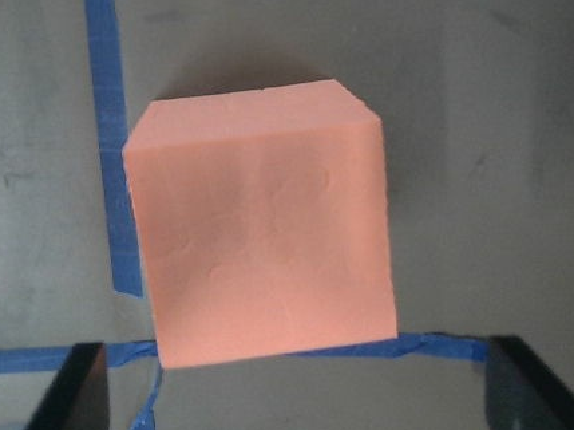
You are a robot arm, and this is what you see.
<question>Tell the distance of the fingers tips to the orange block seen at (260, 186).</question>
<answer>1.8 inches.</answer>
